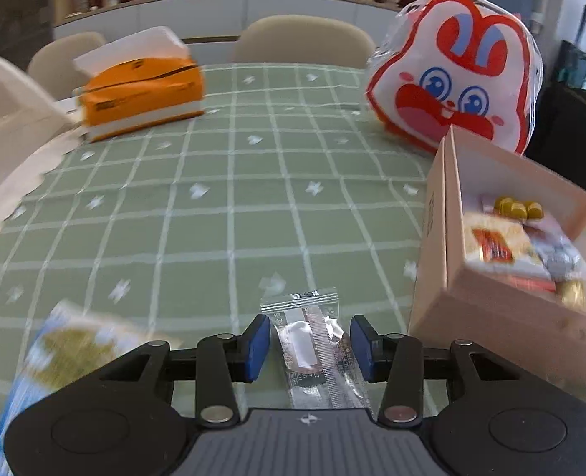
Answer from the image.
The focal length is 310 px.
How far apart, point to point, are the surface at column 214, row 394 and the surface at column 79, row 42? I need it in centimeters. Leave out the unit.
129.3
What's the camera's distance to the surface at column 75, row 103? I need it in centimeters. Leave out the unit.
40.8
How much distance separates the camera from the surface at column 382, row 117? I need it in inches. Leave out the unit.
13.5
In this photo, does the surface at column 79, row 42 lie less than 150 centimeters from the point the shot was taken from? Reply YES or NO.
YES
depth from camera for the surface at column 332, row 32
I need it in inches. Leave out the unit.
26.3
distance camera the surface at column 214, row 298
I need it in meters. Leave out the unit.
0.181
